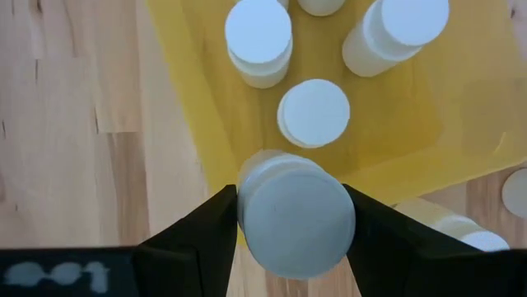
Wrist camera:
| required lateral move for the bottle seen at (258, 33) | left |
| the bottle seen at (258, 33) above/below tool axis (wrist cam) | 6.6 centimeters up |
| lateral gap from the jaws to the yellow basket seen at (434, 133) | 12.6 centimeters to the right |
| lens-to-bottle seen at (258, 33) distance | 14.1 centimeters |
| the yellow basket seen at (434, 133) depth | 21.4 centimeters |
